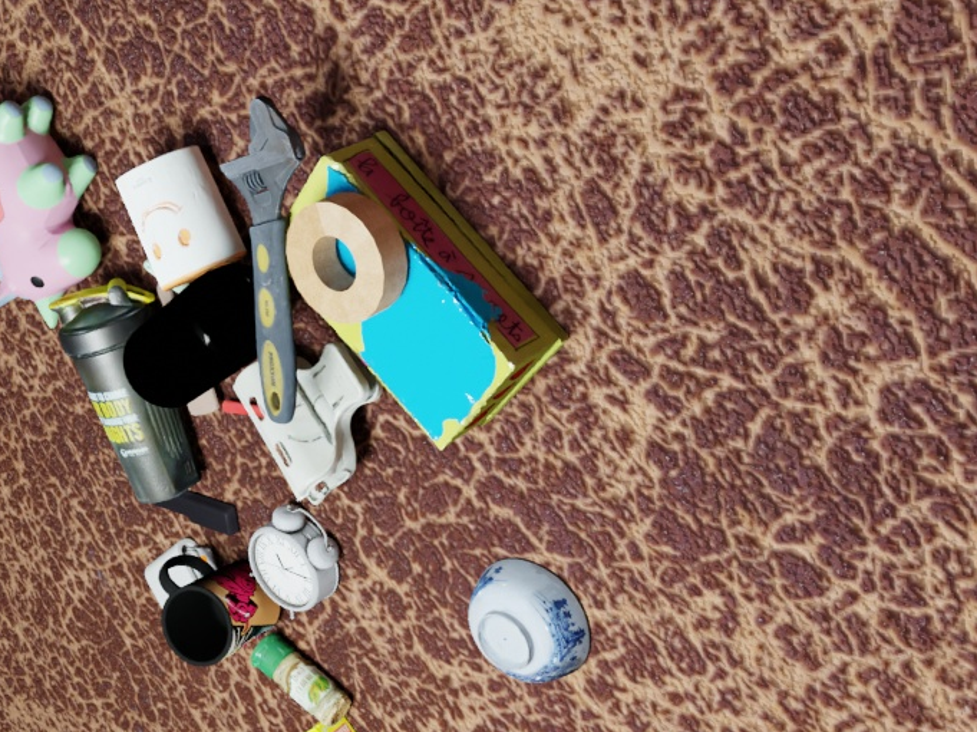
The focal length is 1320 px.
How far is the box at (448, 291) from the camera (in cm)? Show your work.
Edge pixels: (311, 171), (512, 398)
Real size across the line of sight ≈ 23.4 cm
Size in the image = √((512 − 311)² + (398 − 171)²) = 303 px
Distance from the camera = focal length × real size / size in the image = 1320 × 23.4 / 303 = 101.9 cm
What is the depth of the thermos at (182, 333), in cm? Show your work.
Edge pixels: (125, 375), (254, 291)
Real size across the line of sight ≈ 13.5 cm
Size in the image = √((254 − 125)² + (375 − 291)²) = 154 px
Distance from the camera = focal length × real size / size in the image = 1320 × 13.5 / 154 = 115.7 cm
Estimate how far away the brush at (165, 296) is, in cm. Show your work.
Edge pixels: (173, 288), (207, 416)
Real size across the line of sight ≈ 12.9 cm
Size in the image = √((207 − 173)² + (416 − 288)²) = 132 px
Distance from the camera = focal length × real size / size in the image = 1320 × 12.9 / 132 = 129.0 cm
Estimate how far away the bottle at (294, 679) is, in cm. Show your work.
Edge pixels: (257, 642), (344, 716)
Real size across the line of sight ≈ 11.8 cm
Size in the image = √((344 − 257)² + (716 − 642)²) = 114 px
Distance from the camera = focal length × real size / size in the image = 1320 × 11.8 / 114 = 136.6 cm
